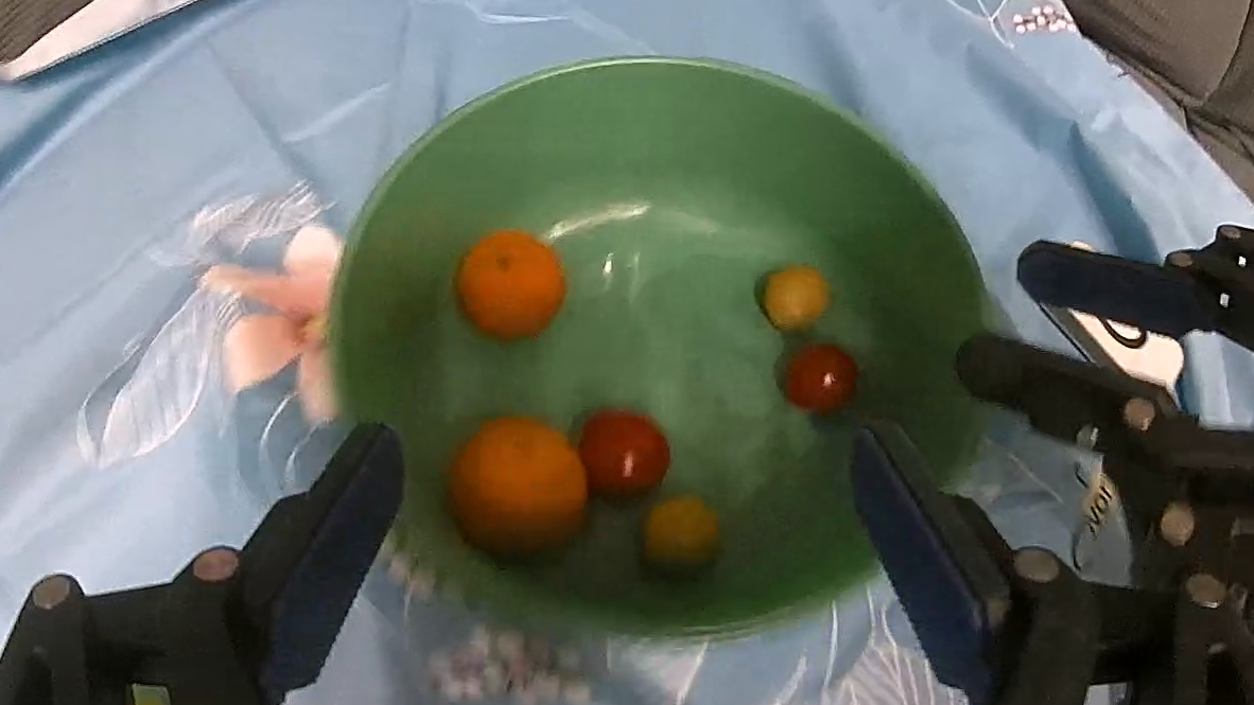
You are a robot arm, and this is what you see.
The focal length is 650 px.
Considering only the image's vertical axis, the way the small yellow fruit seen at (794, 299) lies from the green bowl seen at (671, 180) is down.
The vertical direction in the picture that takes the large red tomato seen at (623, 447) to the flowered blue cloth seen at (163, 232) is up.
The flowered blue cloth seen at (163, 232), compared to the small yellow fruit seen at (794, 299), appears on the left side in the image.
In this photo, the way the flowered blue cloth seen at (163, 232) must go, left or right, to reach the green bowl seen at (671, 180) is right.
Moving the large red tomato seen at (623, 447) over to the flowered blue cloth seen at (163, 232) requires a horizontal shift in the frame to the left.
